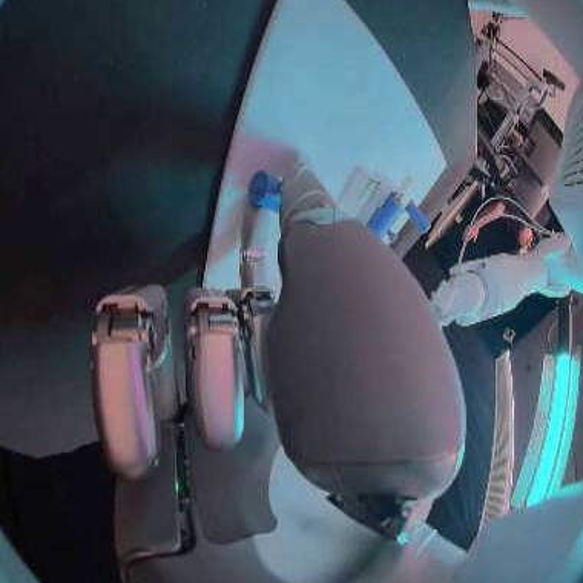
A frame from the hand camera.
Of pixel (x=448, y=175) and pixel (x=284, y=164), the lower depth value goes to pixel (x=284, y=164).
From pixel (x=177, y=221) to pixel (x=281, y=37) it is 8.7 centimetres.
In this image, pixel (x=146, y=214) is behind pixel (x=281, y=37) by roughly 2.5 centimetres.
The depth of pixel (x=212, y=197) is 10.1 centimetres.
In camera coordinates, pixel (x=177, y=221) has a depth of 9.7 centimetres.
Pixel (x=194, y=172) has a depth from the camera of 8.4 centimetres.
